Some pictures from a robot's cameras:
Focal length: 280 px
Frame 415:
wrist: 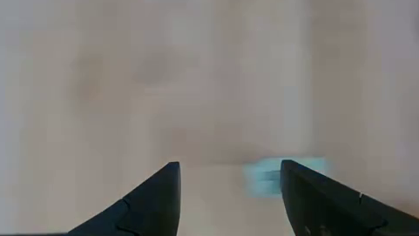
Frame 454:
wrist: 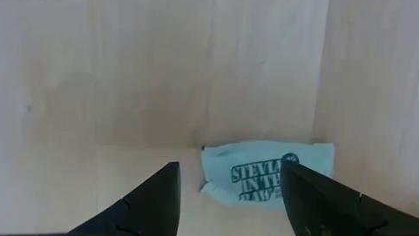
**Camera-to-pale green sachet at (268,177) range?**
About 0.117 meters.

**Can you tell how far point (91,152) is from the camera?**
About 0.110 meters.

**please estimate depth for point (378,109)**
About 0.118 meters.

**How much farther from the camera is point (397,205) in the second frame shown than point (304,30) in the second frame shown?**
About 0.020 meters.

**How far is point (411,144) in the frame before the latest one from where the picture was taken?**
About 0.213 meters.

